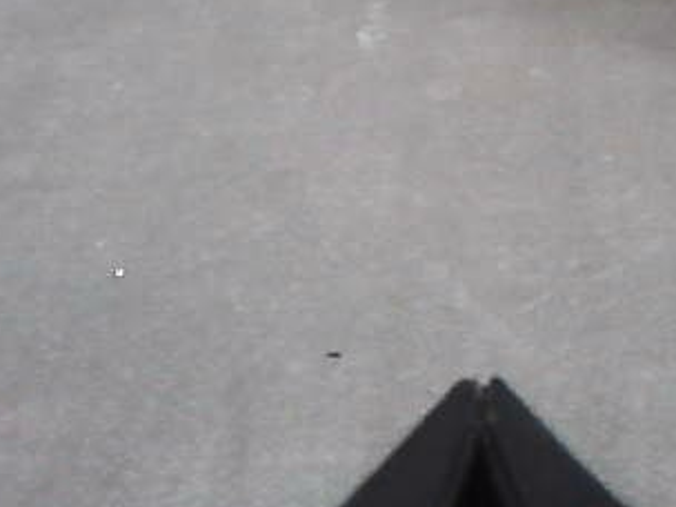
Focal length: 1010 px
Would you say the spot at (27, 143) lies more than 90 cm from where the camera is?

No.

Let me know how far beyond the spot at (154, 303) the spot at (18, 163) sits along the viewing direction. [cm] Answer in a sentence.

The gap is 6.9 cm.

depth check: the spot at (605, 156) vs the spot at (230, 43), which is farther
Tell me briefly.

Probably the spot at (230, 43).

i need the depth for the spot at (543, 503)
[cm] Tell me briefly.

Around 9.4 cm.

Estimate depth: the spot at (154, 103). [cm] Tell me briefly.

Roughly 40.6 cm from the viewpoint.

